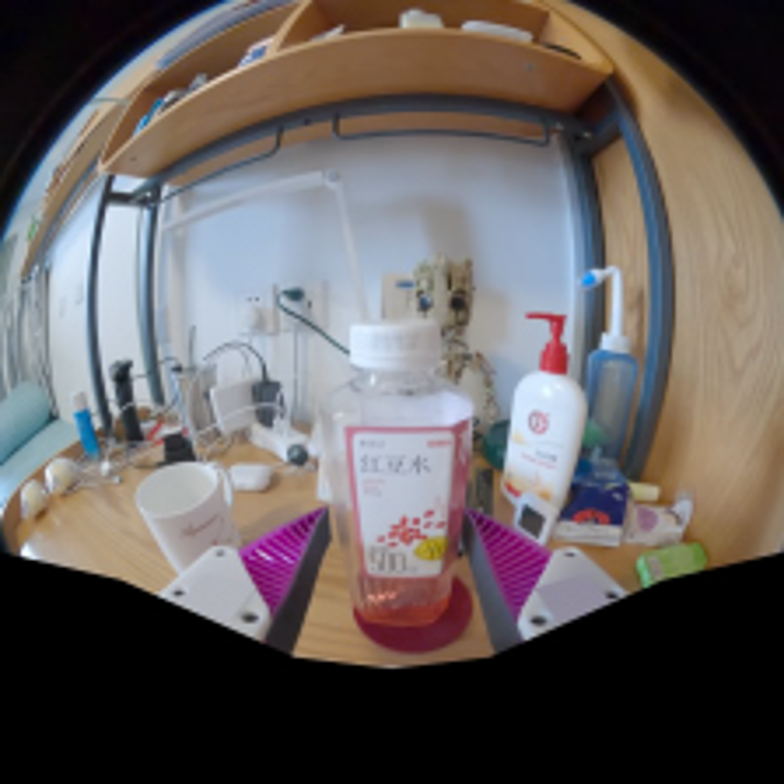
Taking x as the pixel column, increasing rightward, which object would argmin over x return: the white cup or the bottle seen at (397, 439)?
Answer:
the white cup
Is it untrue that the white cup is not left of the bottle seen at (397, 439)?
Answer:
yes
